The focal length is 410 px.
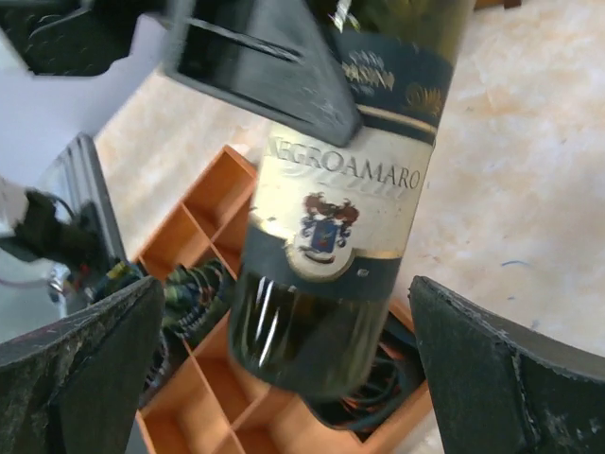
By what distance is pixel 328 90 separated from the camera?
14.7 cm

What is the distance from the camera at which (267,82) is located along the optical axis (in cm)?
15.6

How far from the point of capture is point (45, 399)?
7.6 cm

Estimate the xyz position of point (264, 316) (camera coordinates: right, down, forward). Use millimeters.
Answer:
(-16, 38, 174)

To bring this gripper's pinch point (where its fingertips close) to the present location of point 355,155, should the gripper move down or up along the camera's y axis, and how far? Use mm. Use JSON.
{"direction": "up", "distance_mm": 49}

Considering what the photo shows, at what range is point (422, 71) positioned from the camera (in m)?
0.156

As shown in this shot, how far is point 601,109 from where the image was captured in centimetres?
32.4

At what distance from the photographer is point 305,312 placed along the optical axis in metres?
0.170

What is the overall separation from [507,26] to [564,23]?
0.161 feet

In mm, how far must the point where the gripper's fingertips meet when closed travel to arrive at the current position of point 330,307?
29

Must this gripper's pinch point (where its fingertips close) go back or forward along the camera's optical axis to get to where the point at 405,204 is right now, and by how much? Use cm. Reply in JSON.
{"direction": "forward", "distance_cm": 2.2}

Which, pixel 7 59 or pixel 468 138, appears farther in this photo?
pixel 468 138

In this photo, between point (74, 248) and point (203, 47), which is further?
point (74, 248)

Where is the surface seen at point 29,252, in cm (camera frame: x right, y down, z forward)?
(-37.5, 3.4, 55.3)

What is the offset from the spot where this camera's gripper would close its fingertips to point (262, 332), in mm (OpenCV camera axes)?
(-12, 24, 27)

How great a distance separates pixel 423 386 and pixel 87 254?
53.9 centimetres

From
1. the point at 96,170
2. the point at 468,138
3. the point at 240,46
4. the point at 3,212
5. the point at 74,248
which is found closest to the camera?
the point at 240,46

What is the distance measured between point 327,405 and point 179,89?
58.3cm

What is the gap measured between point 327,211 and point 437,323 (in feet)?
0.200

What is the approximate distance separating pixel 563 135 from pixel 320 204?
27.5cm

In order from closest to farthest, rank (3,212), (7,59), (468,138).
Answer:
1. (7,59)
2. (468,138)
3. (3,212)

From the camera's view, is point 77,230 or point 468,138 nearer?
point 468,138

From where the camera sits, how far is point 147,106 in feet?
2.380

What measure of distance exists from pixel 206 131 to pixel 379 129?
0.487 meters

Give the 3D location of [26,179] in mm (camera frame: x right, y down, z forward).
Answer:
(-572, -99, 834)

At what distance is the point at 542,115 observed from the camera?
1.138 ft

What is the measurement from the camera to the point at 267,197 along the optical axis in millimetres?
170
